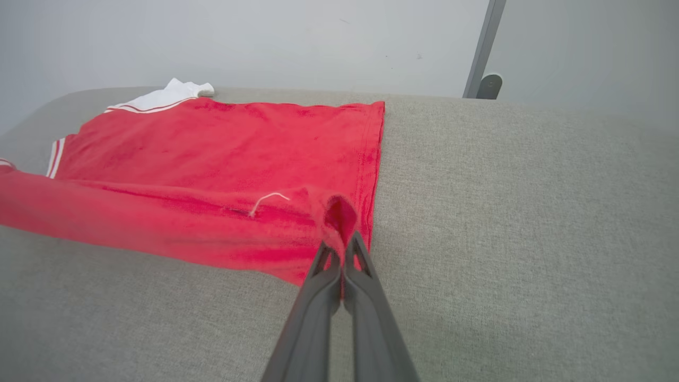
1. Judging from the image, how far is pixel x=417, y=352 from the grey post @ x=480, y=48? Tell me briefly.
My estimate is 53.0 centimetres.
2. If I'm looking through this camera, how far away is the grey post @ x=480, y=48? Tell me briefly.
I'd estimate 48.5 centimetres.
3. Pixel x=574, y=52 is how far from the camera? Tell me briefly.
It's about 49.2 centimetres away.
4. Range to pixel x=430, y=339? Tell me briefly.
I'd say 17.9 centimetres.
5. Which one is farther, camera-wise: pixel x=62, y=283 or pixel x=417, y=352? Tell me briefly.
Pixel x=62, y=283, it's more distant.
